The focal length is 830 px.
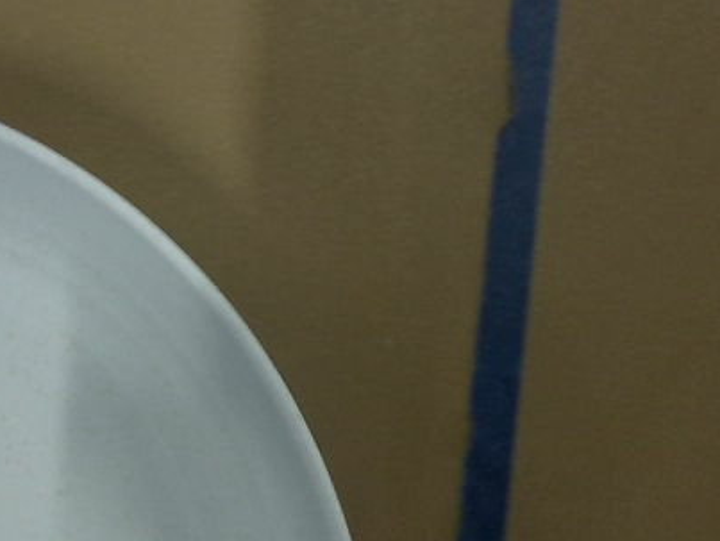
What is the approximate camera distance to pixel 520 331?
0.175 meters

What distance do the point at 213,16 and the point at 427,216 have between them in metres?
0.062

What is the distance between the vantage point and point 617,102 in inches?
6.94

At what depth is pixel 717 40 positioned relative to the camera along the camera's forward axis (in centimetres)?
17.7

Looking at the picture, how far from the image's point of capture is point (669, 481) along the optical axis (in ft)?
0.579

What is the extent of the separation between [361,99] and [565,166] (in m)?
0.045

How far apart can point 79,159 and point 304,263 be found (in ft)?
0.174

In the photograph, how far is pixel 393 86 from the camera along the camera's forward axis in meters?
0.174

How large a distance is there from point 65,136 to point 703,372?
142 mm

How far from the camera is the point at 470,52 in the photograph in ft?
0.574

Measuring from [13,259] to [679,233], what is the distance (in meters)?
0.136

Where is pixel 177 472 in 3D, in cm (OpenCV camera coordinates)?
(-3.7, 4.1, 16.5)

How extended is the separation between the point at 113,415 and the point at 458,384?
7.1 cm

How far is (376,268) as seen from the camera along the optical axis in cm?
17.4

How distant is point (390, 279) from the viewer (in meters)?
0.174

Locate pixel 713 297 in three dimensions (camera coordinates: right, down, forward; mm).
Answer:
(72, 5, 177)

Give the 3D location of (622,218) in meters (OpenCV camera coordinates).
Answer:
(0.054, -0.011, 0.176)

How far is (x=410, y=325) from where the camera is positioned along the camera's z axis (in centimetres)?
17.4
